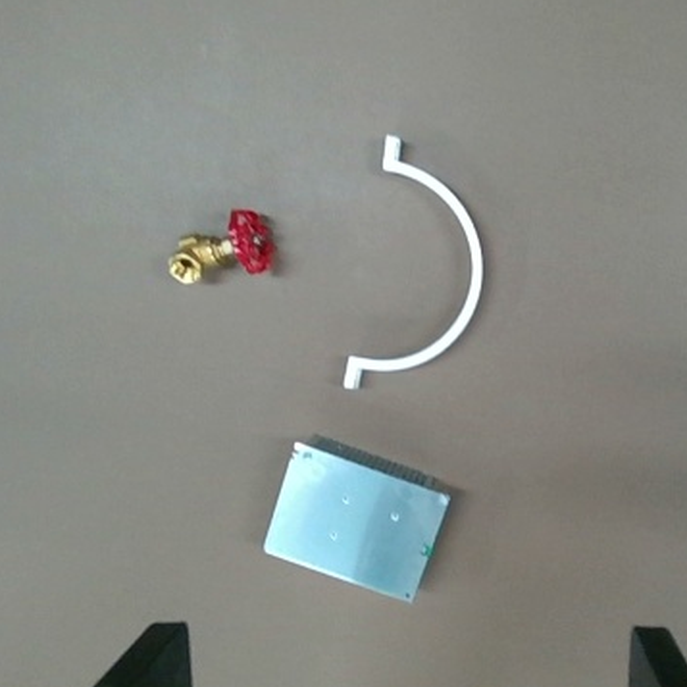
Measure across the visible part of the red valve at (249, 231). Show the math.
Actual size ≈ 4.8 cm
Edges: (242, 209), (262, 272)
Size in pixels = √((262 - 242)² + (272 - 209)²) = 66 px
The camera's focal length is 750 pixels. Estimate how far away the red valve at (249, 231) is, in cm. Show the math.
Depth = focal length × actual size / size in pixels = 750 × 4.8 / 66 = 54.5 cm
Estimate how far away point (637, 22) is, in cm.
55.7
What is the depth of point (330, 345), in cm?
61.3
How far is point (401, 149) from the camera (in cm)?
58.2
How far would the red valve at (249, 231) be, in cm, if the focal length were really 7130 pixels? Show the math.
Depth = focal length × actual size / size in pixels = 7130 × 4.8 / 66 = 518.5 cm
